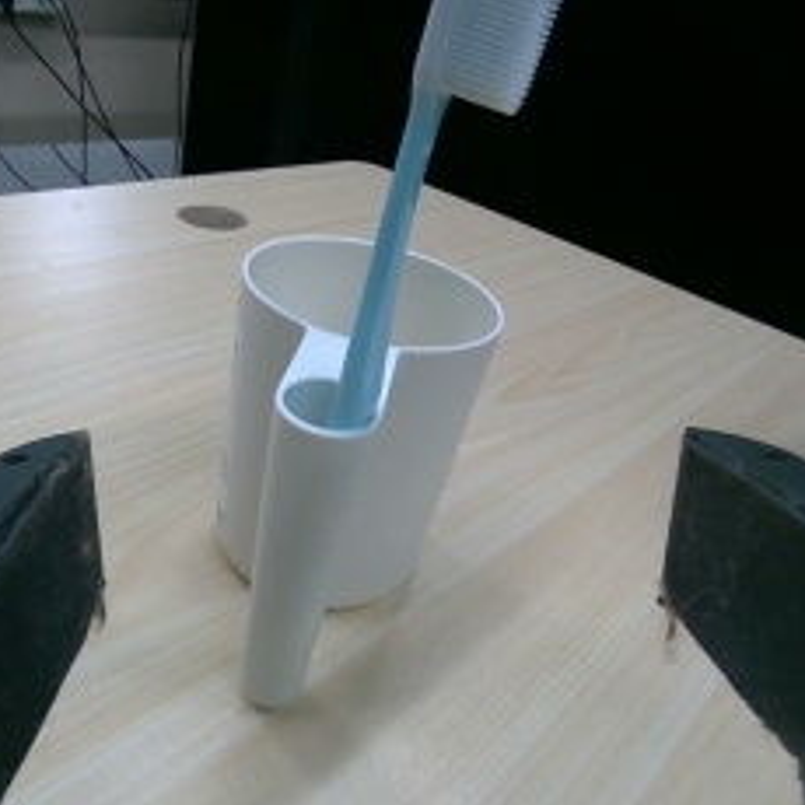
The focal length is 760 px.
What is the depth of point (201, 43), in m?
1.293
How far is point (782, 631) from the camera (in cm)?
7.7
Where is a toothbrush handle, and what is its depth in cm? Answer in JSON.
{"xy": [365, 369], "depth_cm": 14.6}
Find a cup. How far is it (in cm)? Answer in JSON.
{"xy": [327, 491], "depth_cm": 15.7}
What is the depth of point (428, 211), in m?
0.613
